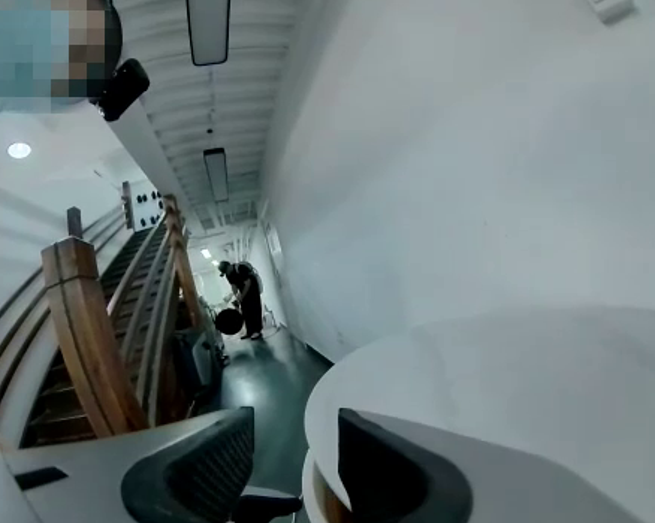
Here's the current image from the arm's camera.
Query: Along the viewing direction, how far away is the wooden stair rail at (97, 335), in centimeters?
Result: 50.9 cm.
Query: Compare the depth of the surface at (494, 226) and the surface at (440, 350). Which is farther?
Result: The surface at (494, 226).
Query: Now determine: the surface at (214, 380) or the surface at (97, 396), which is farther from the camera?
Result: The surface at (214, 380).
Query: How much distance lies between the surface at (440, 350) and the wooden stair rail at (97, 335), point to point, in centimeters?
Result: 102.2 cm.
